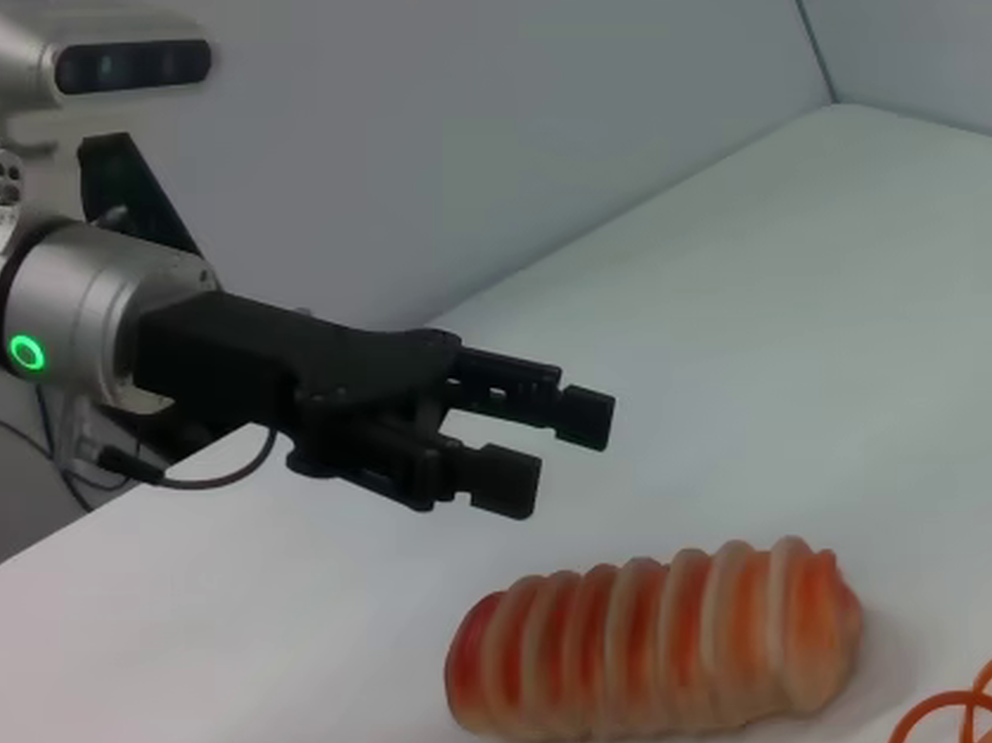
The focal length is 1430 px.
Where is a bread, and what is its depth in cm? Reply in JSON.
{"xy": [652, 635], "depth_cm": 49.1}
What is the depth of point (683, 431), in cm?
70.2
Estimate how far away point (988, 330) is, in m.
0.67
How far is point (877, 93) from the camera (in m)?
0.97
